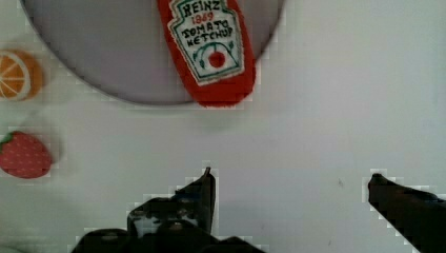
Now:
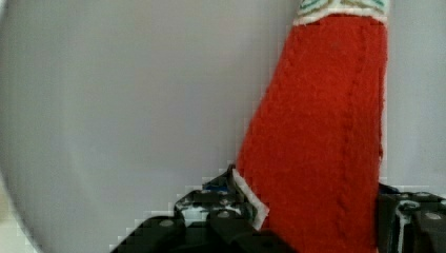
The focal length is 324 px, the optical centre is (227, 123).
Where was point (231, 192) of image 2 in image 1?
on the gripper
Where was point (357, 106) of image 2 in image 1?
out of view
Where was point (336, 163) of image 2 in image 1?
out of view
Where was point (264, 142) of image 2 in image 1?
out of view
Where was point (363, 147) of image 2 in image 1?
out of view
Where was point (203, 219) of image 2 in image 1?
on the gripper
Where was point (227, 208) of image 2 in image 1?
on the gripper
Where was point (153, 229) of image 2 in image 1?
on the gripper
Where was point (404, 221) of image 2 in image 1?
on the gripper
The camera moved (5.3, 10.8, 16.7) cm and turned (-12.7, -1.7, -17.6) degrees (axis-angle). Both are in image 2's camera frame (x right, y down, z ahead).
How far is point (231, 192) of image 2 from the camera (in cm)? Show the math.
Same point in image 1: it moves with the camera, so can't triangulate
Depth ~ 13.2 cm
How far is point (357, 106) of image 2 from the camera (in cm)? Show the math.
Same point in image 1: out of view, so can't triangulate
Depth ~ 14.0 cm
